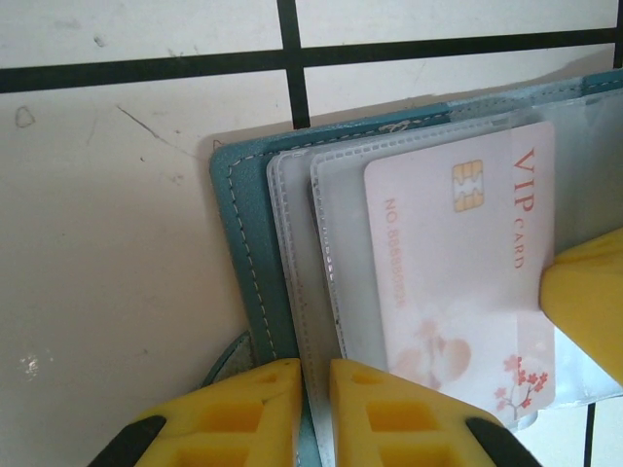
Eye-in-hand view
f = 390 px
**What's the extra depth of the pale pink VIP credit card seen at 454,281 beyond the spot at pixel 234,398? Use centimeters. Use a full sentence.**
The distance from the camera to the pale pink VIP credit card seen at 454,281 minus the distance to the spot at pixel 234,398 comes out to 2.6 cm.

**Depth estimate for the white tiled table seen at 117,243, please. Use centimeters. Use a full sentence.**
The range from the camera to the white tiled table seen at 117,243 is 7.8 cm.

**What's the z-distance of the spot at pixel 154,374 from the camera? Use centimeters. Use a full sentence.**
The spot at pixel 154,374 appears at a camera distance of 8.6 cm.

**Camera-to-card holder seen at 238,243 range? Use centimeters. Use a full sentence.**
From the lens, the card holder seen at 238,243 is about 8.3 cm away.

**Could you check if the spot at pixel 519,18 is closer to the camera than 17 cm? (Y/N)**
Y

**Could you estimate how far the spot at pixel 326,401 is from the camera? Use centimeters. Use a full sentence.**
From the viewpoint of this photo, the spot at pixel 326,401 is 9.6 cm away.

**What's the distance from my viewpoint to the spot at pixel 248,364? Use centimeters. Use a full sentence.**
From the look of it, the spot at pixel 248,364 is 9.2 cm from the camera.

